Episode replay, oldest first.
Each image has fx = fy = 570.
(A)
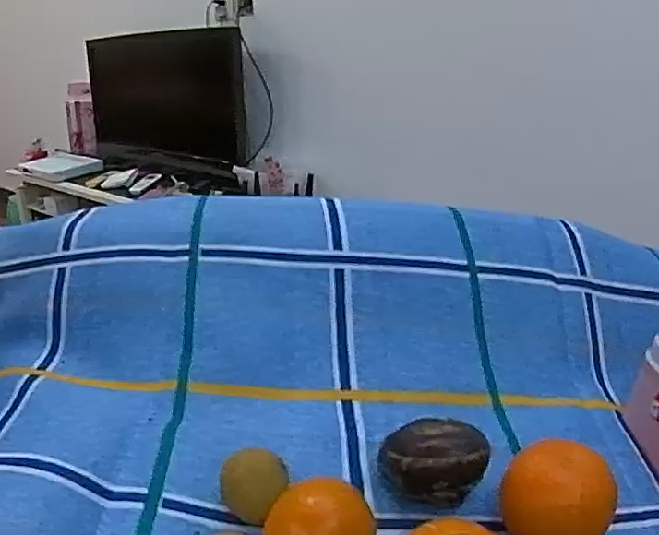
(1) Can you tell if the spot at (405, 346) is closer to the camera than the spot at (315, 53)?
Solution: yes
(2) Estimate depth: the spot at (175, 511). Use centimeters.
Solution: 18.2 cm
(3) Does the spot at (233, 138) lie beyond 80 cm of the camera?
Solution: yes
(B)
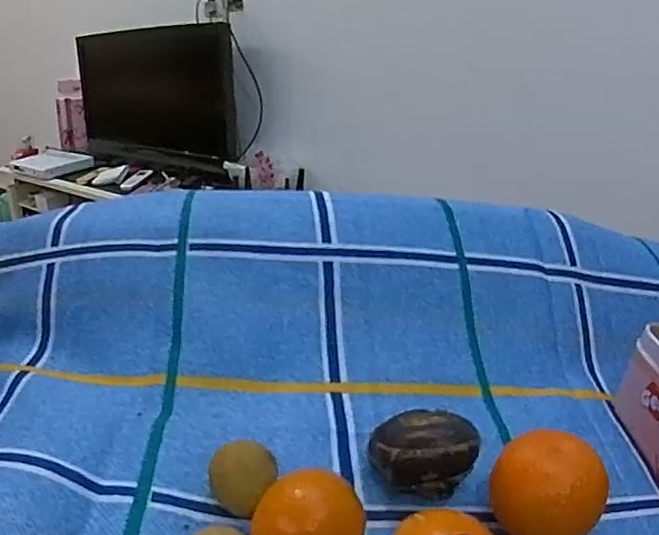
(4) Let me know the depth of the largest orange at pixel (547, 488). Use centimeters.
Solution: 17.8 cm
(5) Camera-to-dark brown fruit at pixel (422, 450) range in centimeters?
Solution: 19.6 cm
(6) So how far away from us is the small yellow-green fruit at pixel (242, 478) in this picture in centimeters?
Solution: 18.3 cm
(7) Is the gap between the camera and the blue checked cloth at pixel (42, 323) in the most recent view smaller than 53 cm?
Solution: yes
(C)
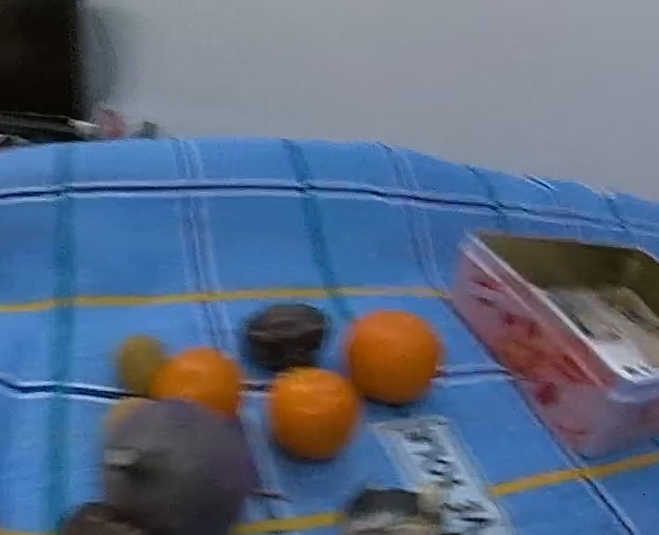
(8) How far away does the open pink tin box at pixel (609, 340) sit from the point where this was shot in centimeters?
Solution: 36.3 cm
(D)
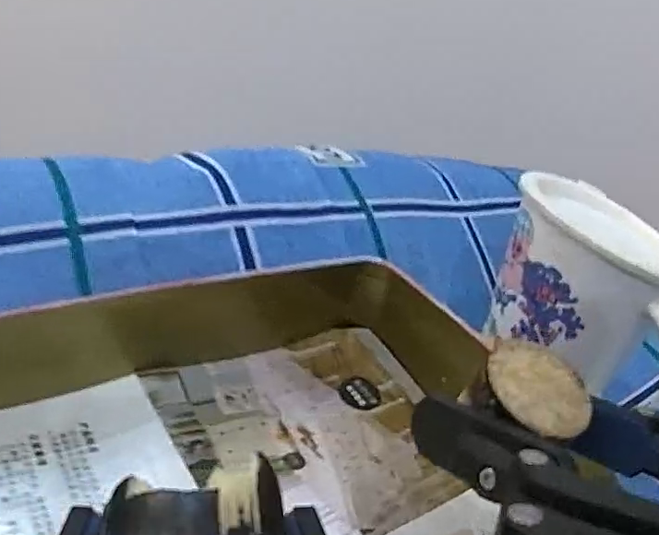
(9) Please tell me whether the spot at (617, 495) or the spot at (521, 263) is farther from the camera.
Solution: the spot at (521, 263)
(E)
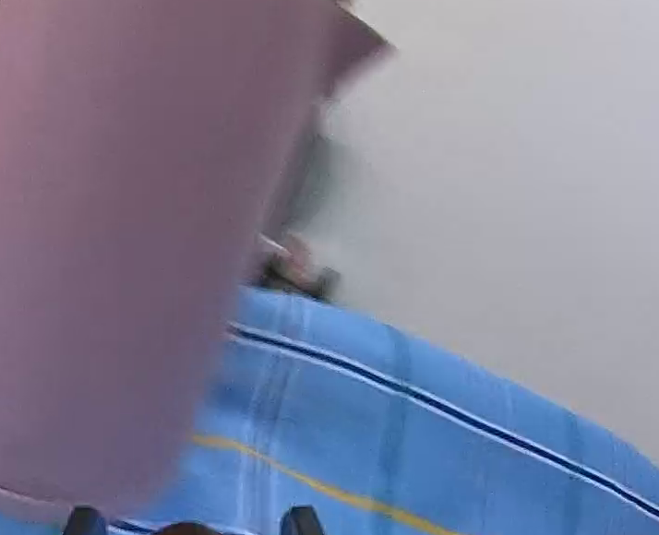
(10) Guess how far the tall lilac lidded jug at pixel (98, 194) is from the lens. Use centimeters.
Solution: 15.4 cm
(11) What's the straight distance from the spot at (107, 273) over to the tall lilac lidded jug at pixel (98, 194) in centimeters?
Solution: 2.5 cm
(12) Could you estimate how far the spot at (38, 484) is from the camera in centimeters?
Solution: 17.3 cm
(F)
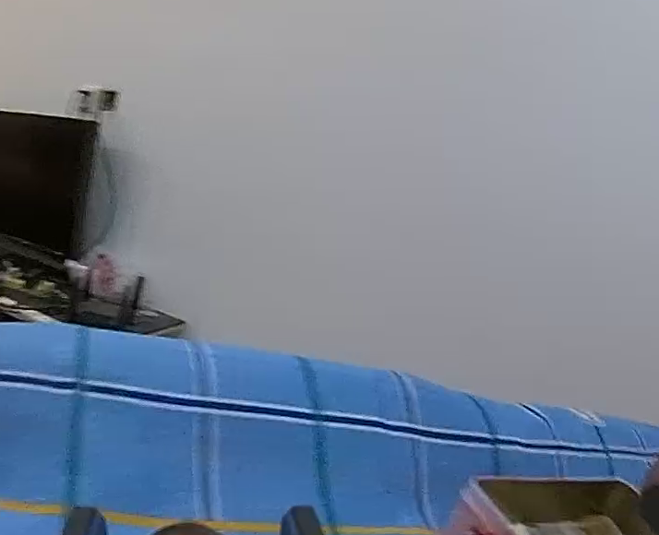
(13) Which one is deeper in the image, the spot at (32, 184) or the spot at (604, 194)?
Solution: the spot at (32, 184)
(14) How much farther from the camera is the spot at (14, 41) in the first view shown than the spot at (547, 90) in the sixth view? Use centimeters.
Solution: 125.2 cm
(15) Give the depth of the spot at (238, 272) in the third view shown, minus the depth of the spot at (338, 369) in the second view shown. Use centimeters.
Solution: 5.6 cm
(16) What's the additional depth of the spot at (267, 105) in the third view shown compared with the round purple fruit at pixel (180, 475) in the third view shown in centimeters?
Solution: 135.8 cm
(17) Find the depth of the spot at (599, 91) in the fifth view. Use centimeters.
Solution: 133.9 cm
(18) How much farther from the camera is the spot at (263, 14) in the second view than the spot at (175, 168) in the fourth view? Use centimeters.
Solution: 134.3 cm
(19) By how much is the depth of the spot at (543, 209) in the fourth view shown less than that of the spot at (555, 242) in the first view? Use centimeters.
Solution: 9.9 cm
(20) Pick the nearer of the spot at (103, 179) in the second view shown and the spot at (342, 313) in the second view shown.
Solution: the spot at (342, 313) in the second view shown
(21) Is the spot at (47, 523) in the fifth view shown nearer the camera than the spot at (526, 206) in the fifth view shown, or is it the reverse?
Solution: the spot at (47, 523) in the fifth view shown
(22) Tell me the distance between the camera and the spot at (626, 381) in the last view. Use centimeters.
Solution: 124.7 cm
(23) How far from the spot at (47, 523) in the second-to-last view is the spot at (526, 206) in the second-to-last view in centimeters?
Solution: 145.0 cm
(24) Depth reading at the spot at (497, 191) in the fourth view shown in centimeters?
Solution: 38.4 cm
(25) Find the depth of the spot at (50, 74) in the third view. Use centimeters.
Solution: 154.0 cm
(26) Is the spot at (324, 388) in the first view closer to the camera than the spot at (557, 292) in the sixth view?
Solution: yes
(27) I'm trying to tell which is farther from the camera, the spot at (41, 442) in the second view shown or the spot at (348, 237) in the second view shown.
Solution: the spot at (348, 237) in the second view shown
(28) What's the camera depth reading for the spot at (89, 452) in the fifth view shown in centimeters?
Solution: 18.0 cm
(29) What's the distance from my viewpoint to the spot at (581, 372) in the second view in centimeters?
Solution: 29.8 cm
